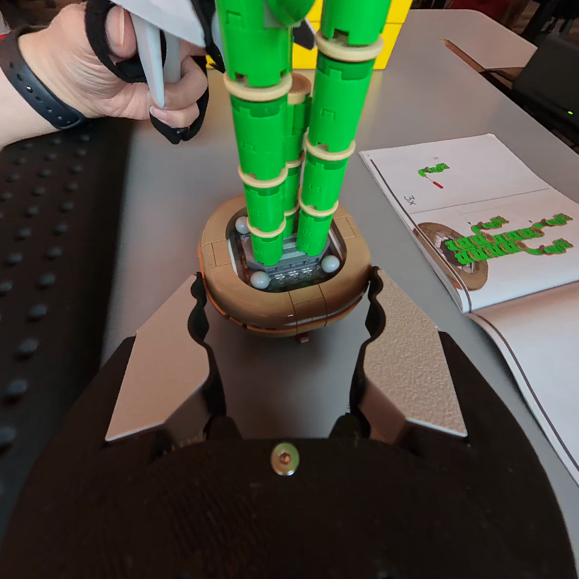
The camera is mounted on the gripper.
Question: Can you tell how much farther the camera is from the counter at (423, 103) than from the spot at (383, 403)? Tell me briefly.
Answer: Estimated 26.1 cm.

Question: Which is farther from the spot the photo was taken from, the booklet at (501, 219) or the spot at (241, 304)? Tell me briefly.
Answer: Farther: the booklet at (501, 219)

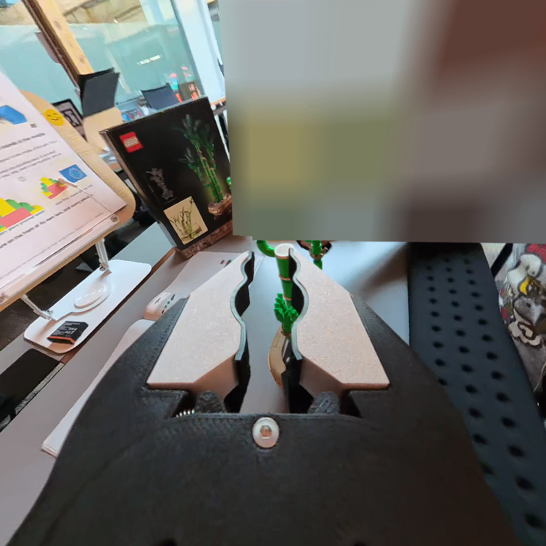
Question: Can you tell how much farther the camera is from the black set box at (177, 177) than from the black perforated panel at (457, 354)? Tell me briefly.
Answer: Estimated 18.9 cm.

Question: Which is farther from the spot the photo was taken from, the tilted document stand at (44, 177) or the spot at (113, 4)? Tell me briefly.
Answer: Farther: the spot at (113, 4)

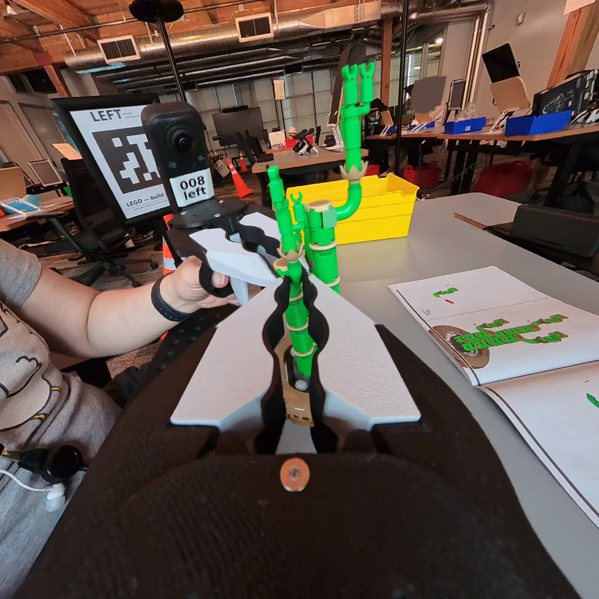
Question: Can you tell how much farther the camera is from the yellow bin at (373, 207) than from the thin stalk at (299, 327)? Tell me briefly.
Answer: Estimated 33.6 cm.

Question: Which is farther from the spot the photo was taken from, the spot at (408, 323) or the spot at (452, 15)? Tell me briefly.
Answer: Farther: the spot at (452, 15)

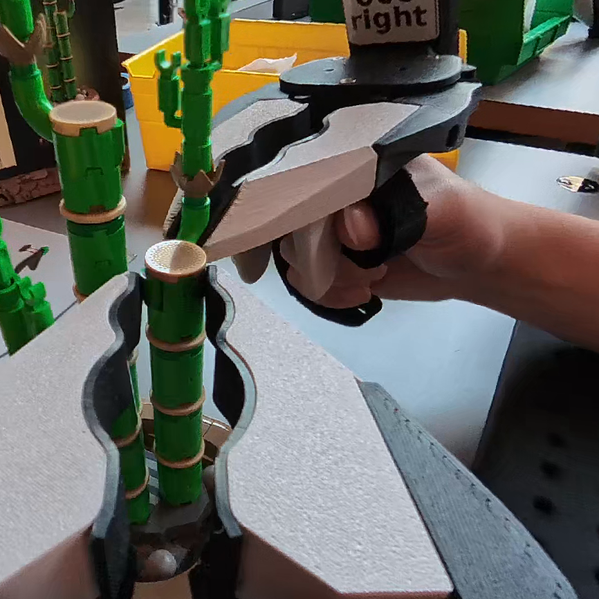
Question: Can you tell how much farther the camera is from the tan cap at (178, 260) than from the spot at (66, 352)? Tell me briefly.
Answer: Estimated 4.4 cm.

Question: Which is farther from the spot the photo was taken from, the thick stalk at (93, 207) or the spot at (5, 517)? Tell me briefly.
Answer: Farther: the thick stalk at (93, 207)

